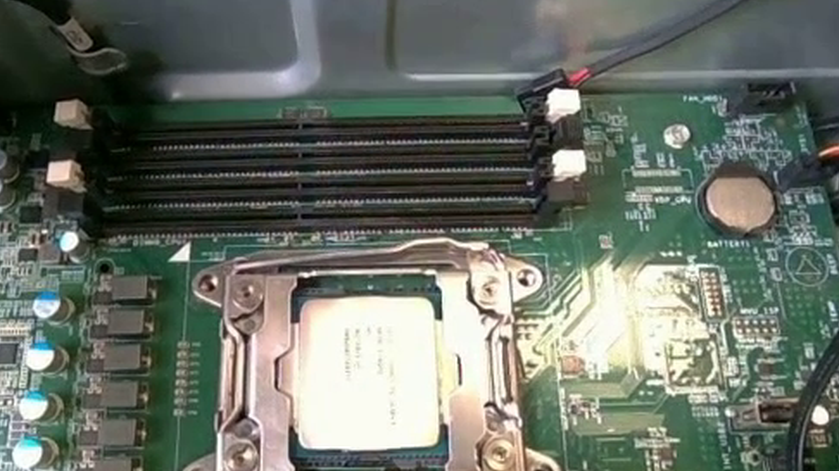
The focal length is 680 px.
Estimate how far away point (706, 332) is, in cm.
19.9
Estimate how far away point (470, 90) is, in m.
0.22
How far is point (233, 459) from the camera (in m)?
0.18
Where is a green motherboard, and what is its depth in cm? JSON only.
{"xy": [653, 387], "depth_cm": 19.4}
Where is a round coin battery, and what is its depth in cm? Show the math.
Location: (739, 200)
Opposite edges: (698, 199), (777, 199)
Span in pixels = 777 - 698 = 79 px
Physical span: about 2.3 cm
Distance from the camera = focal length * physical span / span in pixels = 680 * 2.3 / 79 = 19.8 cm
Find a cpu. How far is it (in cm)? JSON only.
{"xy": [368, 368], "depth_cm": 19.0}
